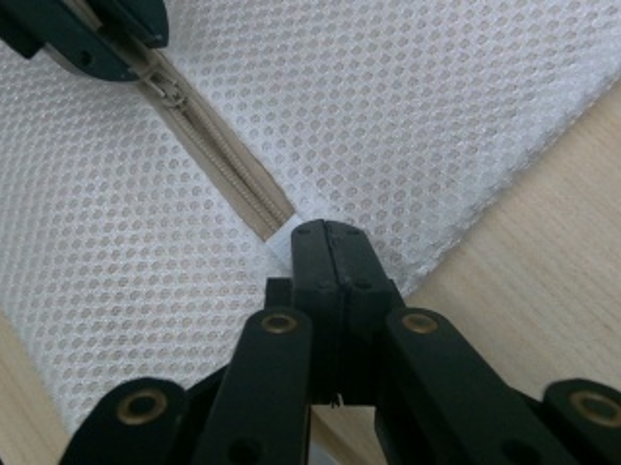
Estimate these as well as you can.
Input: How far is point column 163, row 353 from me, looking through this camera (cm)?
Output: Around 11.4 cm.
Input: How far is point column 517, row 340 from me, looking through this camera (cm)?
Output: Around 10.6 cm.
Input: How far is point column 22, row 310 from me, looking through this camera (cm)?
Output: Around 12.1 cm.
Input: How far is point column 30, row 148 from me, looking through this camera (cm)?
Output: Around 12.9 cm.
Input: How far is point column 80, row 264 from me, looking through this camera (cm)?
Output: Around 12.0 cm.
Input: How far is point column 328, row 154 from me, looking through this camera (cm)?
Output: Around 11.6 cm.
